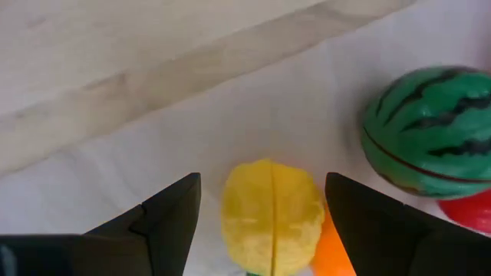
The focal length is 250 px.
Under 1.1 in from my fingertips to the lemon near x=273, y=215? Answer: yes
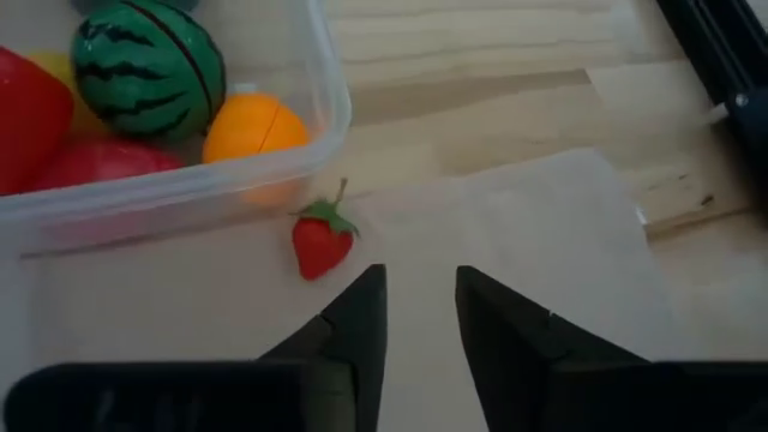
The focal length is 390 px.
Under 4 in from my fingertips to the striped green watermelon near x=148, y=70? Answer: no
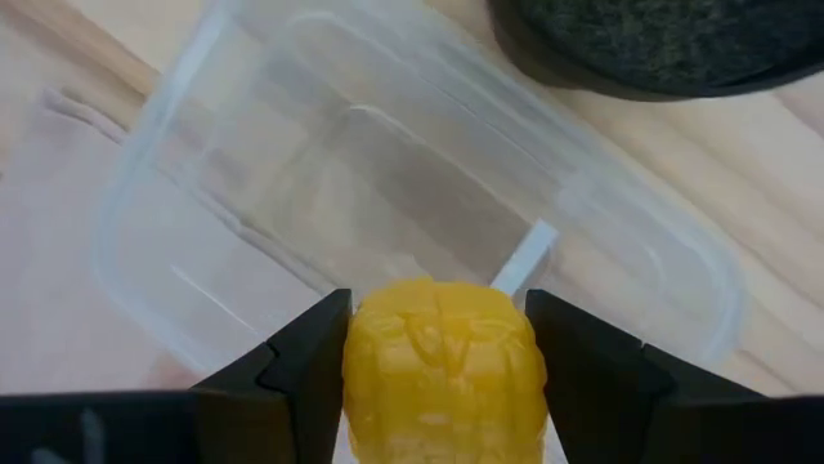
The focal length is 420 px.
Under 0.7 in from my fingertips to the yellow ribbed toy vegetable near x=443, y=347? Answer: no
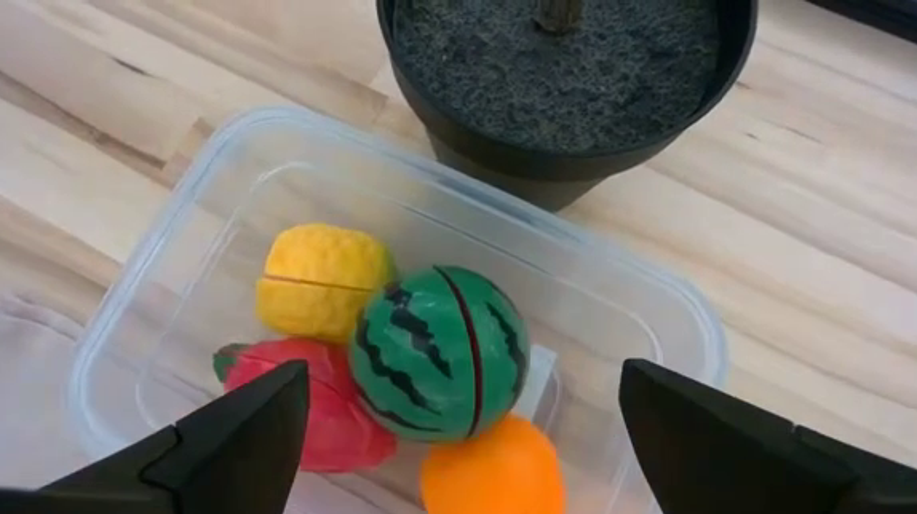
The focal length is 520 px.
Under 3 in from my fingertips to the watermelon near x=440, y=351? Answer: yes
